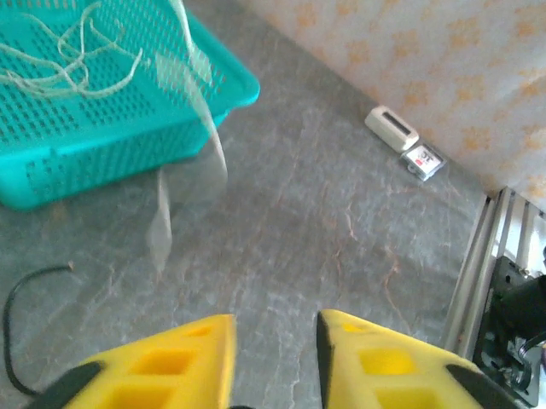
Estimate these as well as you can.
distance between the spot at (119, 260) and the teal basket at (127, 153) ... 4 inches.
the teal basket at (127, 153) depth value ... 11 inches.
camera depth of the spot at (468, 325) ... 15 inches.
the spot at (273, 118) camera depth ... 19 inches.
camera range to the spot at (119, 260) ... 11 inches.
